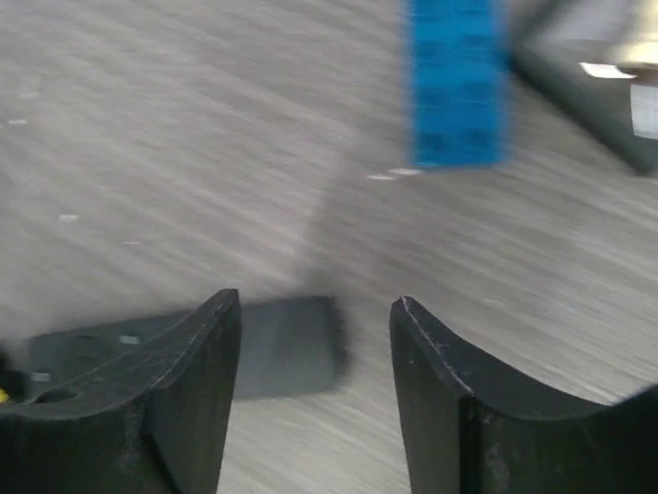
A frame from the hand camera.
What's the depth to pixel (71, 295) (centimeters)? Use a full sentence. The camera sees pixel (71, 295) at a depth of 24.2 centimeters.
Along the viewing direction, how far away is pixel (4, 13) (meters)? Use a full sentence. The distance between the lens and pixel (4, 13) is 0.249 meters.
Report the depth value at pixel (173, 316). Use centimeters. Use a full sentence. In camera coordinates, pixel (173, 316) has a depth of 22.3 centimeters.
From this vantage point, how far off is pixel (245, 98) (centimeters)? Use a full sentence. The range from the camera to pixel (245, 98) is 21.9 centimeters.
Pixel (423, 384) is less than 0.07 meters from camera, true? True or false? false
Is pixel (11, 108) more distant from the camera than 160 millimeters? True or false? true
